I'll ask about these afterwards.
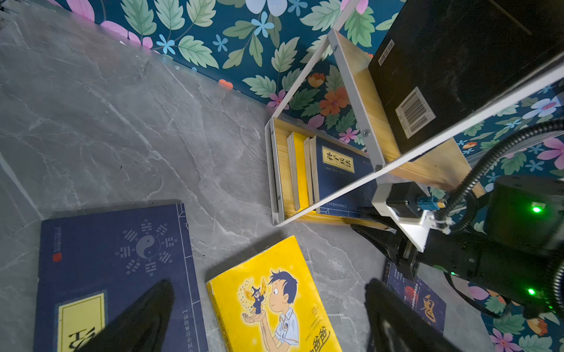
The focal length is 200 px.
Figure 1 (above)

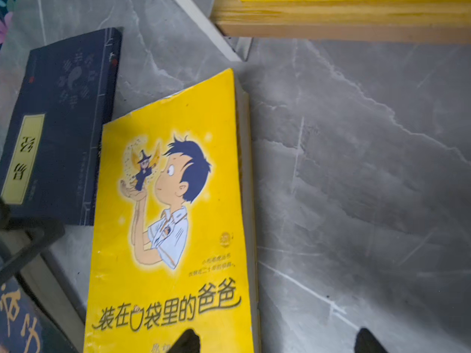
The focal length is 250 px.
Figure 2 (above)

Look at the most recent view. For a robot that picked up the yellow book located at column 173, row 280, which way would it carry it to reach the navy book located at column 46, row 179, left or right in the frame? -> Left.
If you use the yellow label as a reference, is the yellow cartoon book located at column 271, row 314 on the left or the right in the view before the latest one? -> Right.
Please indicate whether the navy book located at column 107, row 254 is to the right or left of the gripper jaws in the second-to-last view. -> Left.
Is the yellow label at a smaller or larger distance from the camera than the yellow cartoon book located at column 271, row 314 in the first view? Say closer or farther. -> Closer.
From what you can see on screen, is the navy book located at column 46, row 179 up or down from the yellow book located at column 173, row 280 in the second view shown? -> Up.
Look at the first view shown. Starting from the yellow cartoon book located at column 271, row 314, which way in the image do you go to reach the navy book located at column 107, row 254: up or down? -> Up.
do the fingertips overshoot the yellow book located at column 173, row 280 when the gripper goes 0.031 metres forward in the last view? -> No.
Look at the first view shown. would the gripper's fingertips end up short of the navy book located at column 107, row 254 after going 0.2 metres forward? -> No.
